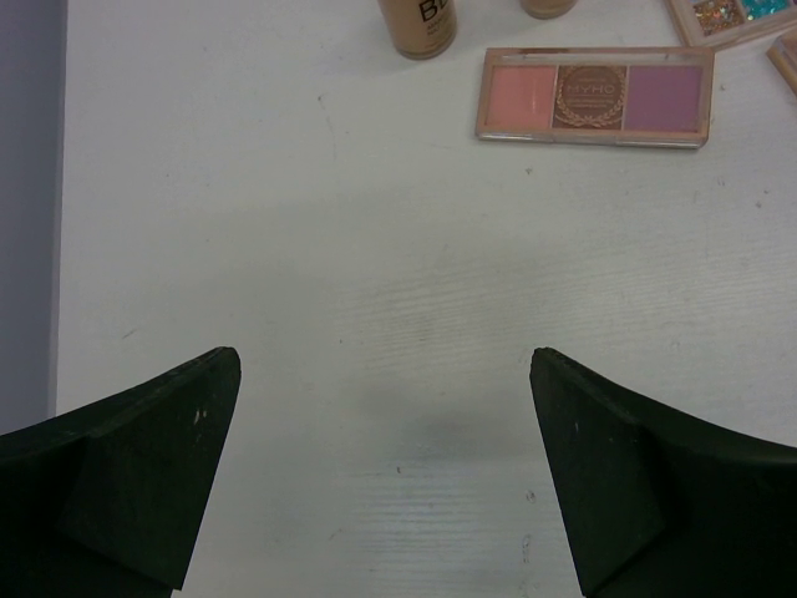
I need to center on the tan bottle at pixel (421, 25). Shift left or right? right
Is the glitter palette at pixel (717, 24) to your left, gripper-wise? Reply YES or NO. NO
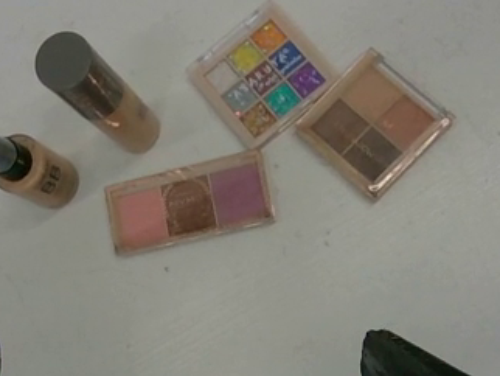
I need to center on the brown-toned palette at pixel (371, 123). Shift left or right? right
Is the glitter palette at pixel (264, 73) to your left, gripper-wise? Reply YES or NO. NO
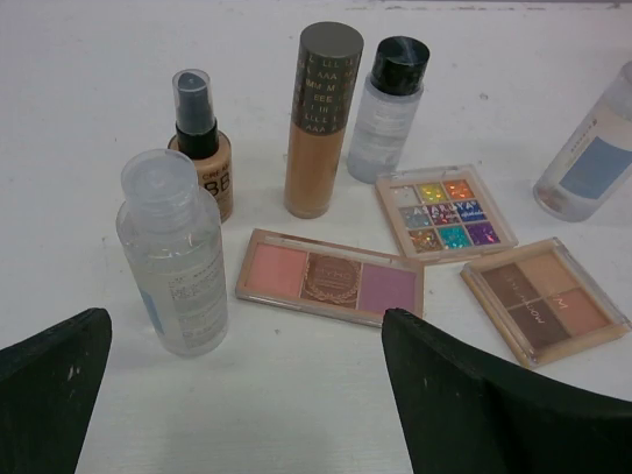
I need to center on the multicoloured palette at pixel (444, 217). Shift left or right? right
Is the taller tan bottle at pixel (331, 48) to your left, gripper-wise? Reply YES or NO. NO
